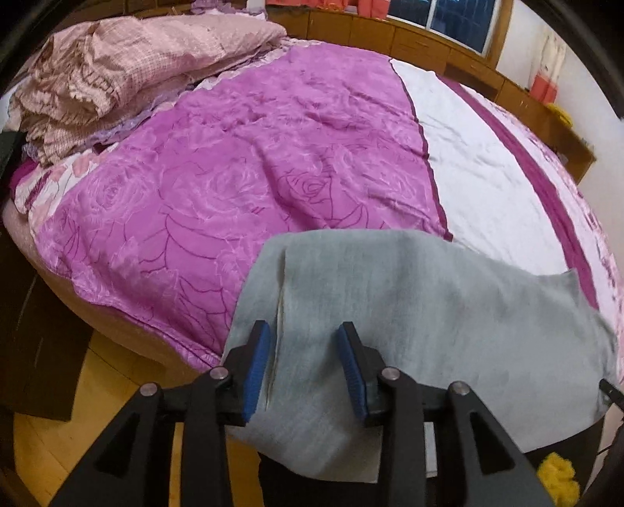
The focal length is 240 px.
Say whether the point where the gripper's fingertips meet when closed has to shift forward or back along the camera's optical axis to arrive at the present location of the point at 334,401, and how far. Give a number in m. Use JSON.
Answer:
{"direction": "back", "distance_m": 0.033}

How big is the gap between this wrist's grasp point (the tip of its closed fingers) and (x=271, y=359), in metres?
0.028

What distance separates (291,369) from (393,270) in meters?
0.073

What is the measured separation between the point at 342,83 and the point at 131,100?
1.362 ft

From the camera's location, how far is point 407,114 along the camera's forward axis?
349mm

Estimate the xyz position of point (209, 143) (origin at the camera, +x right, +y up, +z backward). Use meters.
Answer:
(-0.100, 0.133, -0.221)

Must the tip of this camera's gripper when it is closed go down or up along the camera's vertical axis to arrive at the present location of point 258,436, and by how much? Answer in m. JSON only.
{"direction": "down", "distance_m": 0.050}

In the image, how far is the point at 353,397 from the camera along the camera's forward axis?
2.96 inches

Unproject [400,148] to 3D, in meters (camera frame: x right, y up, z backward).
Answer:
(0.128, 0.152, -0.262)

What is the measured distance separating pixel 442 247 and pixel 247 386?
13.0 cm

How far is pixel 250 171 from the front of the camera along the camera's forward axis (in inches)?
7.63

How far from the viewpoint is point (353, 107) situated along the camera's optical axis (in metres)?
0.327

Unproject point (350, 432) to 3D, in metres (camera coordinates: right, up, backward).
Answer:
(0.023, -0.076, -0.089)

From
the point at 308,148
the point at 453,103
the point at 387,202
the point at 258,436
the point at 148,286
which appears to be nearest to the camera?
the point at 258,436

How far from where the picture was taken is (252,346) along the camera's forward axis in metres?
0.093

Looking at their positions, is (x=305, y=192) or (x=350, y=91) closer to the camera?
(x=305, y=192)

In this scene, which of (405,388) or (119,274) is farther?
(119,274)

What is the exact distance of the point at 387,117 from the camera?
32.7 cm

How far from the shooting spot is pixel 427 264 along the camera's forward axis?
0.119 metres

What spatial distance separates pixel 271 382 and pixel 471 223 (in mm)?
227

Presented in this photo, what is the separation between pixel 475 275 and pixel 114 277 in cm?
24.7

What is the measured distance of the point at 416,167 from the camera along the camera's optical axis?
0.233m

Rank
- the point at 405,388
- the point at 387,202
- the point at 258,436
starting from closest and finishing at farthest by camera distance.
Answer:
the point at 405,388 → the point at 258,436 → the point at 387,202

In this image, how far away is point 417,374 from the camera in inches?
3.87

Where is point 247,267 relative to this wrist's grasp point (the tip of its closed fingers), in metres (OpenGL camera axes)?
(-0.030, 0.034, -0.002)

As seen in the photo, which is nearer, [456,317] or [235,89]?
[456,317]

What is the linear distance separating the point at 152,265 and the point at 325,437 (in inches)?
5.34
